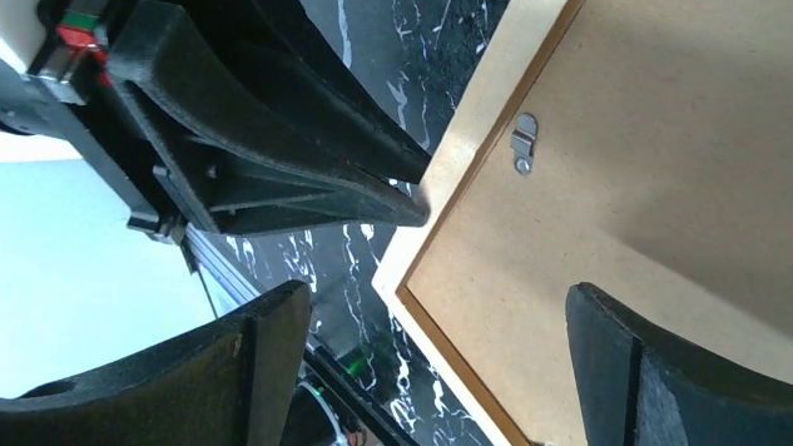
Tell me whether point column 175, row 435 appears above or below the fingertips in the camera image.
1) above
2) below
2
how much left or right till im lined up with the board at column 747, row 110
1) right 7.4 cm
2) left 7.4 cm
1
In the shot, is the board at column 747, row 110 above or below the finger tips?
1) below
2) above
2
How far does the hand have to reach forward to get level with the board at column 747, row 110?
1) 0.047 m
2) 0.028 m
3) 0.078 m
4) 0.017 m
4
